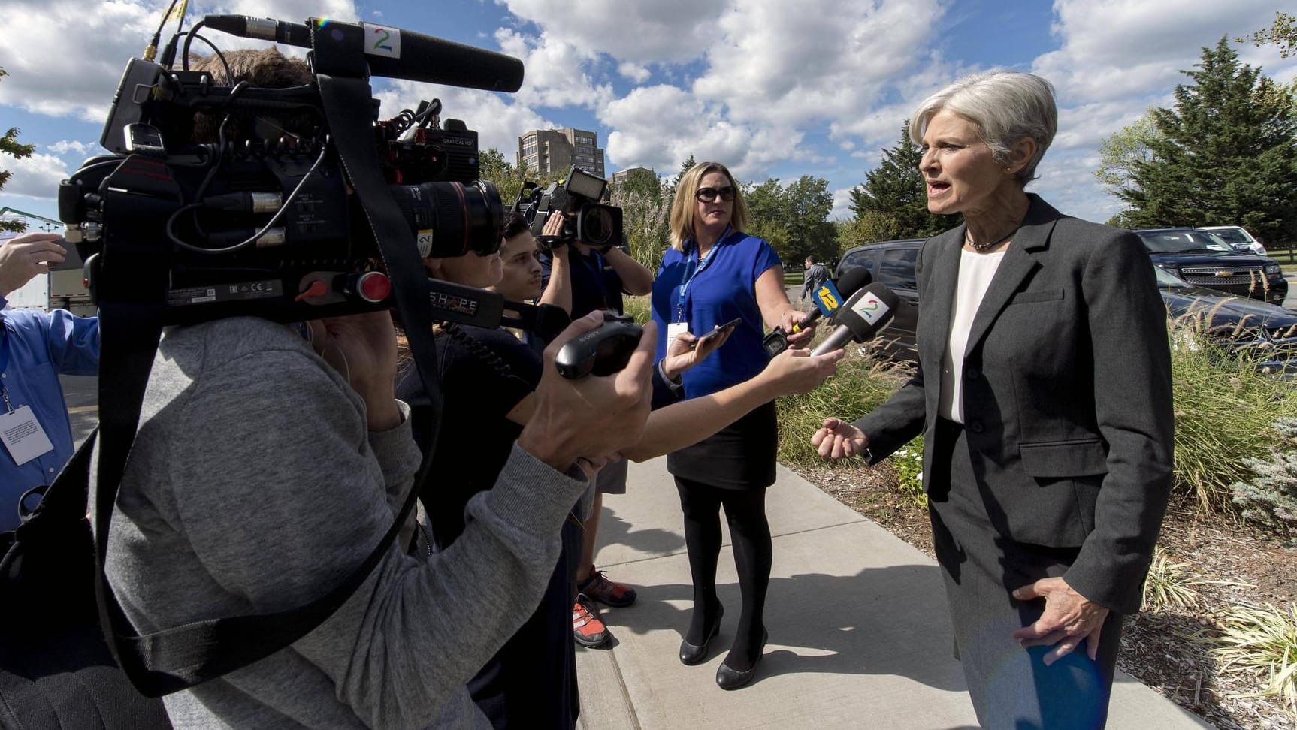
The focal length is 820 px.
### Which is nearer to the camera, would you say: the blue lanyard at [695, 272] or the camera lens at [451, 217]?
It looks like the camera lens is nearer.

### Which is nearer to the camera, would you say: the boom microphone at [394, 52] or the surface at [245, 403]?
It looks like the surface at [245, 403] is nearer.

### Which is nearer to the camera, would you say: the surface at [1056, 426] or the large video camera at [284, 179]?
It looks like the large video camera at [284, 179] is nearer.

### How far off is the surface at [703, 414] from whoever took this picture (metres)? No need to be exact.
Maybe 1.31 metres.

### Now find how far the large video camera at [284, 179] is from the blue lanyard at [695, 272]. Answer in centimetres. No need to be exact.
It comes to 157 centimetres.

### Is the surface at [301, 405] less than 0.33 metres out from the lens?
Nope

